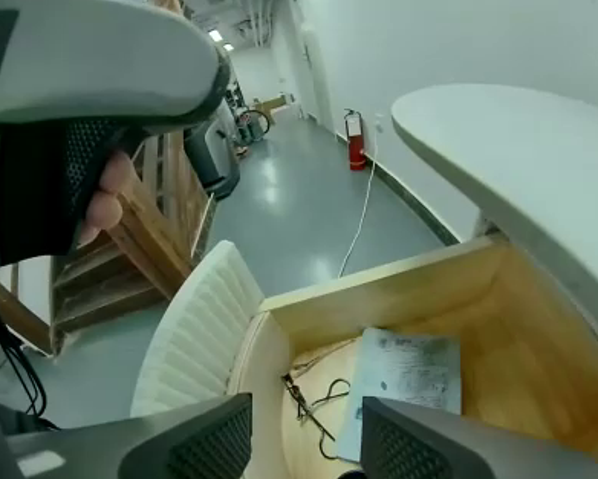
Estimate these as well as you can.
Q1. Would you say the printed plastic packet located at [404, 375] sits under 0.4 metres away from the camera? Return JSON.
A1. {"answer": true}

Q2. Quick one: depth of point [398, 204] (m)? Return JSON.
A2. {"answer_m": 1.33}

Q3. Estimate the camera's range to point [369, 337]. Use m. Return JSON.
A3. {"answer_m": 0.24}

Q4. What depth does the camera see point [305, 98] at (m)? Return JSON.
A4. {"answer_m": 3.47}

